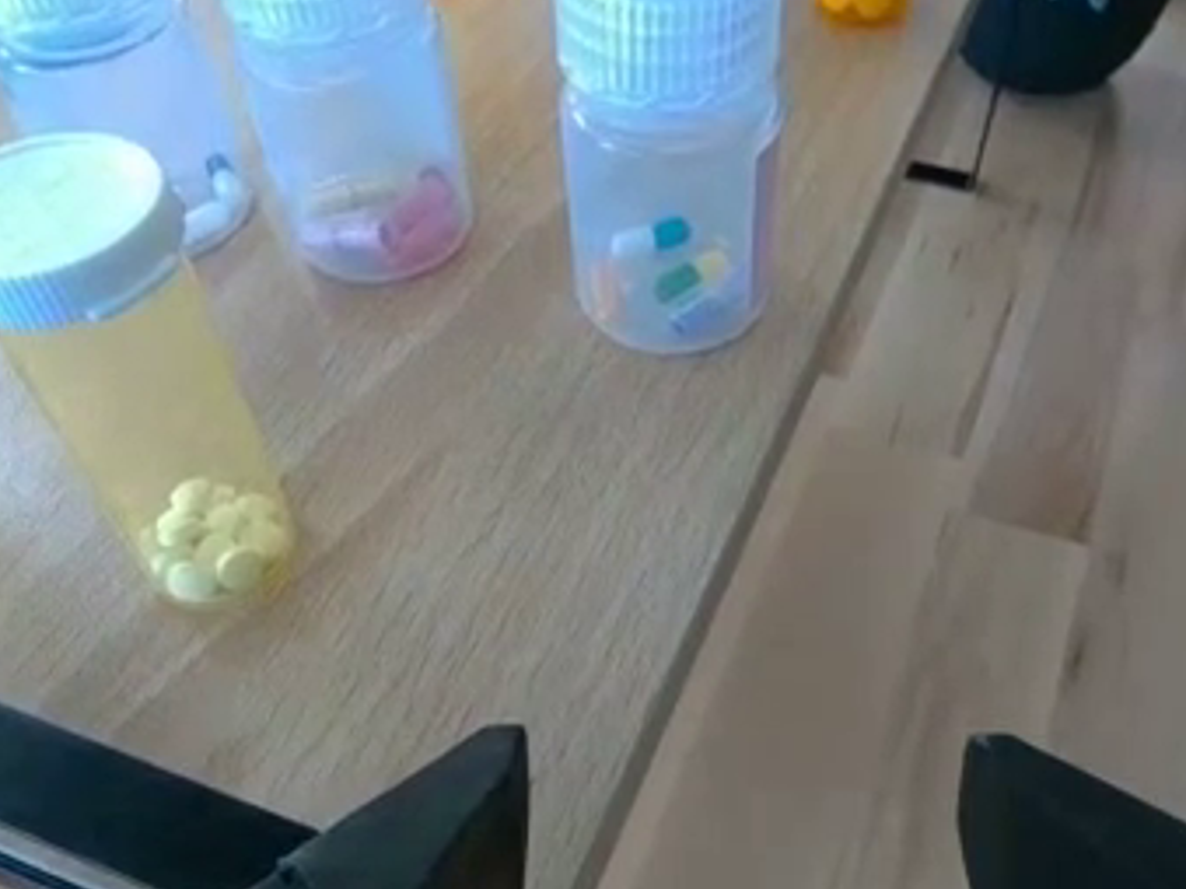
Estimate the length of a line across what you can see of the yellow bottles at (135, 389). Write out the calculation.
True size: about 6.3 cm
Opposite edges: (4, 146), (245, 593)
Apparent size = sqrt((245 - 4)^2 + (593 - 146)^2) = 508 px
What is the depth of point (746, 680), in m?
0.33
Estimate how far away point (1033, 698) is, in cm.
32.0
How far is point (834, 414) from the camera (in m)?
0.39
